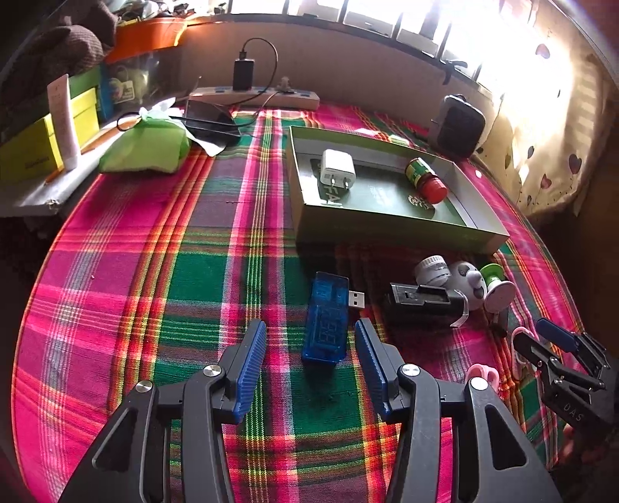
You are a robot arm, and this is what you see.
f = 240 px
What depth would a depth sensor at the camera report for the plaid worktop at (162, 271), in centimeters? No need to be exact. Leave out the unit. 14
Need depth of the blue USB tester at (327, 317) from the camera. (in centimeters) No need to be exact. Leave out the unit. 13
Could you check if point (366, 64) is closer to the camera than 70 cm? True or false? True.
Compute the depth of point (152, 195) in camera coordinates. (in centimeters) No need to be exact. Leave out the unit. 18
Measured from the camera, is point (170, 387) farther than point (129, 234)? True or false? False.
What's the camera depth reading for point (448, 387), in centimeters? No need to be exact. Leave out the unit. 7
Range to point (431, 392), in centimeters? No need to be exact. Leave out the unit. 6
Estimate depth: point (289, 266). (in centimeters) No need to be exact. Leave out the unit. 16
